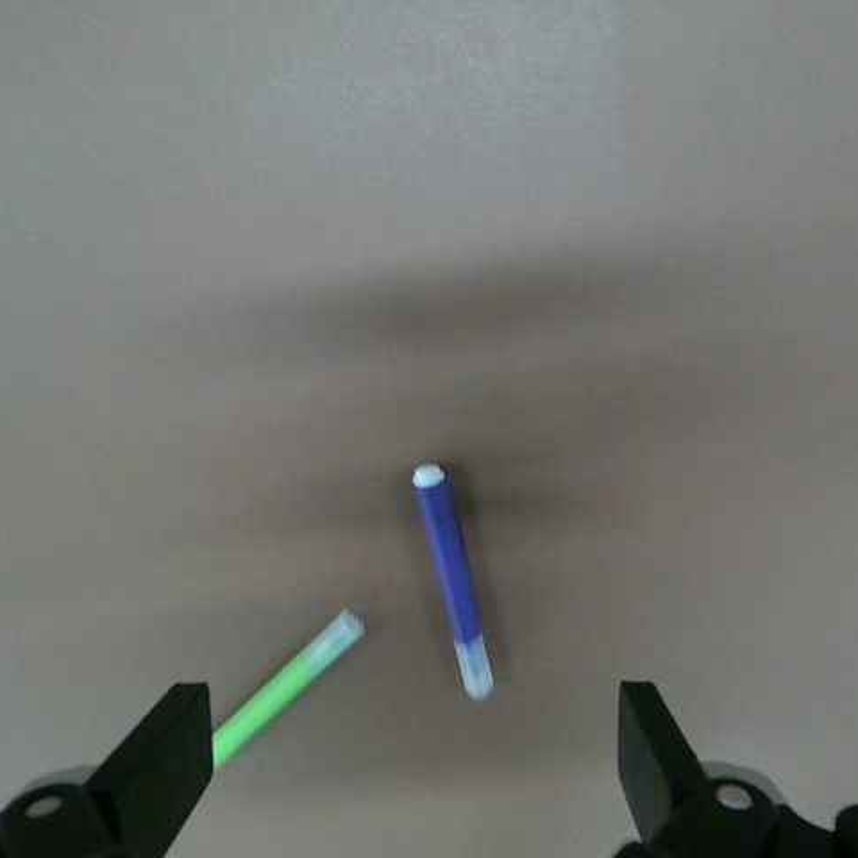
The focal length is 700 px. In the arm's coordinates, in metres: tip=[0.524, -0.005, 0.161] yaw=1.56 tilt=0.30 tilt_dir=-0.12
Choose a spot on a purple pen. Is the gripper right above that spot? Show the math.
Purple pen: at (431, 487)
Spot straight below the gripper: (448, 428)
Gap right in the image: about -0.008 m
Gap up in the image: about -0.026 m
Image right, in the arm's axes = (cos(yaw), sin(yaw)) = (cos(1.56), sin(1.56)) = (0.011, 1.000)
Image up, in the arm's axes = (-sin(yaw), cos(yaw)) = (-1.000, 0.011)
Move = gap right * image right + gap up * image up = -0.008 * (0.011, 1.000) + (-0.026) * (-1.000, 0.011) = (0.026, -0.008) m
Target = tip + move = (0.524, -0.005) + (0.026, -0.008) = (0.550, -0.013) m
Distance to move = sqrt(0.026^2 + (-0.008)^2) = 0.027 m
Lined up (within 0.02 m)? 0.027 >= 0.02, so no
